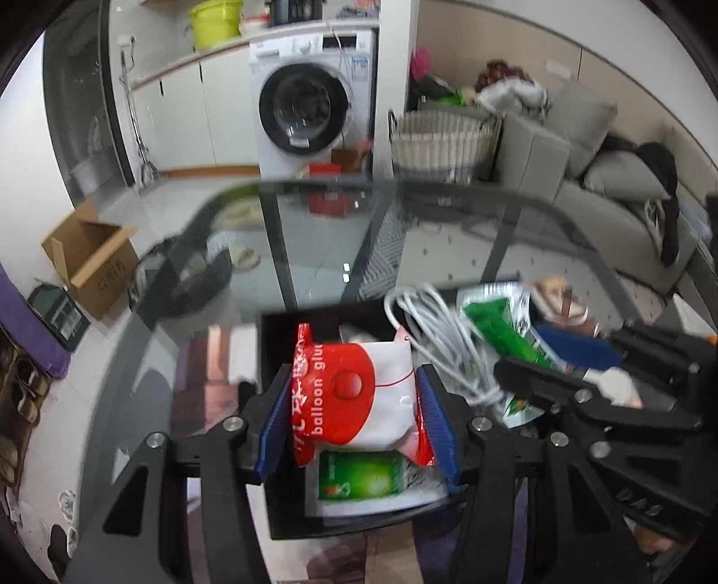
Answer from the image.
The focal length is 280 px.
### What's the depth to the woven laundry basket located at [442, 141] (mm)?
824mm

### Need to know the nearer one: the red-and-white packet located at [359, 395] or the white front-loading washing machine located at [313, 103].
The red-and-white packet

### Depth to the point at [317, 193], please. Use mm.
450mm

### Work out how far the point at [530, 387] is from the camera's viewpoint. Use mm.
99mm

### Which is the closer of the two, the point at [127, 266] or the point at [213, 140]?
The point at [127, 266]

### Does the point at [515, 261] or the point at [238, 123] sit farther from the camera?
The point at [238, 123]

### What's the camera's distance to the point at [263, 139] (mm)?
1172mm

